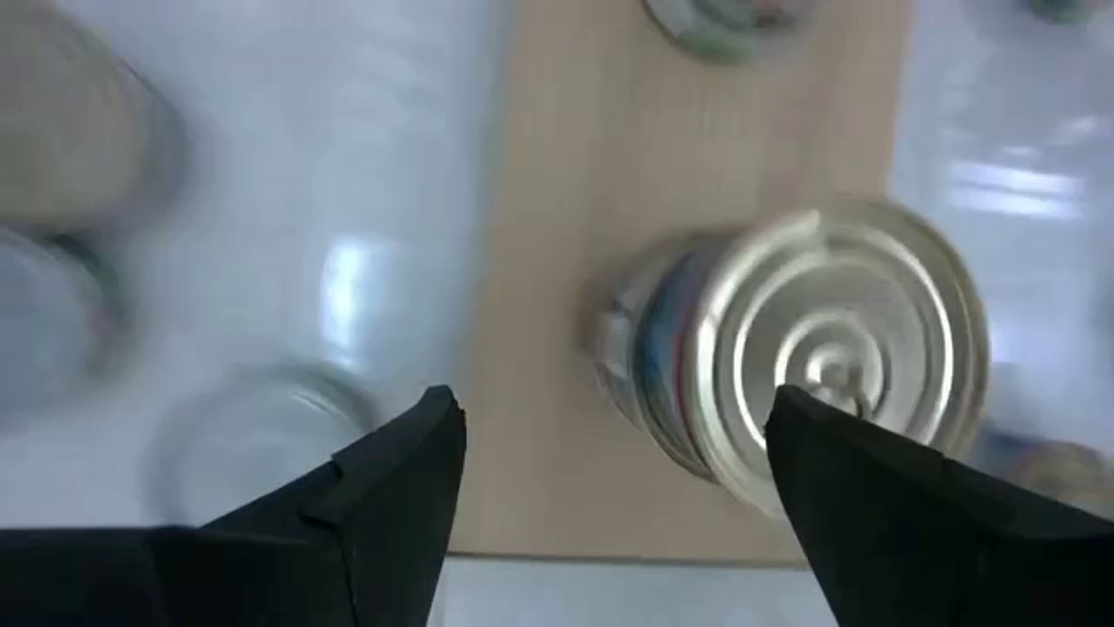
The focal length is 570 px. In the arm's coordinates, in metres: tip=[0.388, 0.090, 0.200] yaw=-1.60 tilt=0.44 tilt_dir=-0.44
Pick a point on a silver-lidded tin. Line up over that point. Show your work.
Silver-lidded tin: at (818, 302)
Where the gripper would land: (528, 380)
Error right in the picture ≈ 0.057 m
Error up in the picture ≈ 0.025 m
Picture right, in the arm's axes = (cos(yaw), sin(yaw)) = (cos(-1.60), sin(-1.60)) = (-0.029, -1.000)
Picture up, in the arm's axes = (-sin(yaw), cos(yaw)) = (1.000, -0.029)
Move = error right * picture right + error up * picture up = 0.057 * (-0.029, -1.000) + 0.025 * (1.000, -0.029) = (0.023, -0.058) m
New position = tip + move = (0.388, 0.090) + (0.023, -0.058) = (0.411, 0.032) m
Length of the move = sqrt(0.023^2 + (-0.058)^2) = 0.062 m
Lined up to begin with (within 0.02 m)? 0.062 >= 0.02, so no
